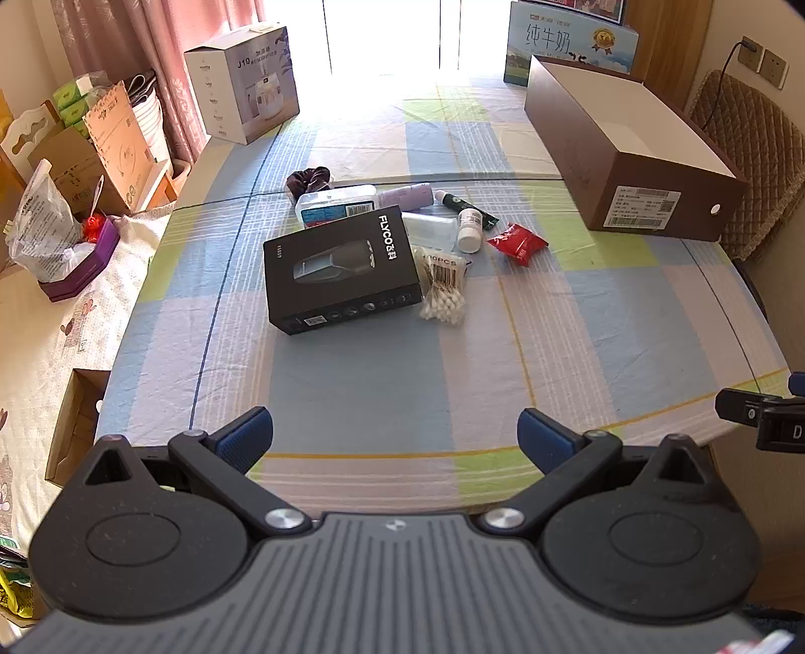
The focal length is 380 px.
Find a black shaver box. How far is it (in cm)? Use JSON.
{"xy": [341, 269], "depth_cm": 30.2}
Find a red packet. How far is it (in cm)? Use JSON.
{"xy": [518, 242], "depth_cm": 36.6}
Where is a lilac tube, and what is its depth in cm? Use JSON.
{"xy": [405, 196], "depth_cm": 42.2}
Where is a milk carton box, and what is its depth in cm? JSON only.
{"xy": [569, 43], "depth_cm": 55.4}
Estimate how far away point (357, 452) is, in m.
0.276
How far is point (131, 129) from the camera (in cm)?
99.5
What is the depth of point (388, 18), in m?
1.366
